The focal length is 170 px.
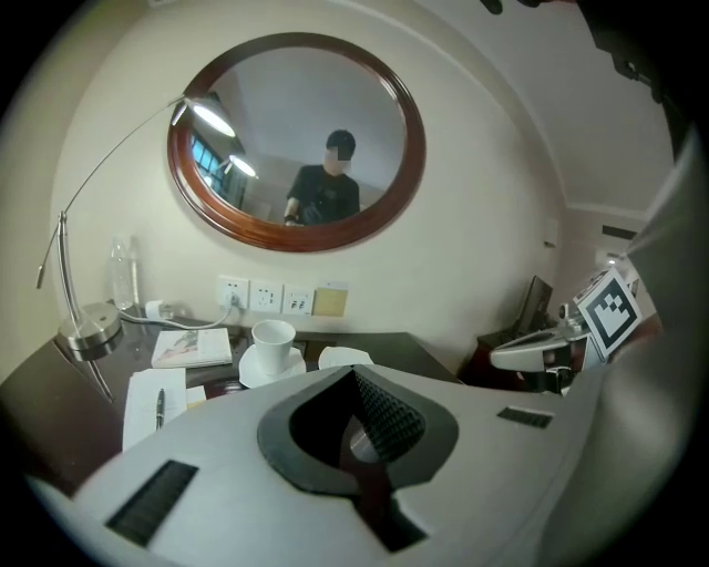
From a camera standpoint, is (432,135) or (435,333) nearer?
(432,135)

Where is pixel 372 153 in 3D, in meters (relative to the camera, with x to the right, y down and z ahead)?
(0.068, -0.390, 0.438)

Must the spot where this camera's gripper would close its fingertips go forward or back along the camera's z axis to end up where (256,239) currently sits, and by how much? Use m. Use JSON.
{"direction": "forward", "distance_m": 0.275}

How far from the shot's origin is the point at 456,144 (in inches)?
20.65

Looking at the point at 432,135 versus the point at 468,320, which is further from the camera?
the point at 468,320

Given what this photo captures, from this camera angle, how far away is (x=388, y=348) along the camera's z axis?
0.517 meters

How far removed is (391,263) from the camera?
22.08 inches

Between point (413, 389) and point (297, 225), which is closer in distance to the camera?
point (413, 389)

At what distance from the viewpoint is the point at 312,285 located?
49.2 cm

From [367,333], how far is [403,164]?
0.597 meters

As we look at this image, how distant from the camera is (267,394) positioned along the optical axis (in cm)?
7.1

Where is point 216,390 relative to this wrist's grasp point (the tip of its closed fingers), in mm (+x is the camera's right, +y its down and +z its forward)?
(-252, 147, 114)

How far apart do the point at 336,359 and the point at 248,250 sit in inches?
14.47

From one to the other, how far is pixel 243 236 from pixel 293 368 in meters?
0.338

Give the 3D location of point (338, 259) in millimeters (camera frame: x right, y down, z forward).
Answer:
(-37, -63, 498)

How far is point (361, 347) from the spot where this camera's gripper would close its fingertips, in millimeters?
416

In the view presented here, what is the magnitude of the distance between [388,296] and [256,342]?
446 mm

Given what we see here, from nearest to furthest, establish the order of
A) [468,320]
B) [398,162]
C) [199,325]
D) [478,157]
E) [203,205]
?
[203,205], [199,325], [398,162], [478,157], [468,320]

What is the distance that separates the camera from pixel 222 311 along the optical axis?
1.366ft

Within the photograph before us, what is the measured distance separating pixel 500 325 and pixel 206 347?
5.632ft

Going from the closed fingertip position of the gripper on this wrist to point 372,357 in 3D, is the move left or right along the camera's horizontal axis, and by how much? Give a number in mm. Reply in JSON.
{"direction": "right", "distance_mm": 56}

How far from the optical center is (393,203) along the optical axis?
0.491 m

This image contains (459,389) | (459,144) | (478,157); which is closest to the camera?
(459,389)

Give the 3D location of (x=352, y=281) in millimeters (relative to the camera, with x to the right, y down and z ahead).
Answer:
(7, 4, 531)

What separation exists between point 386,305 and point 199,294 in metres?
0.600

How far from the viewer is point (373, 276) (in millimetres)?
551

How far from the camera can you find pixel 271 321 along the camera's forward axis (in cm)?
33.2
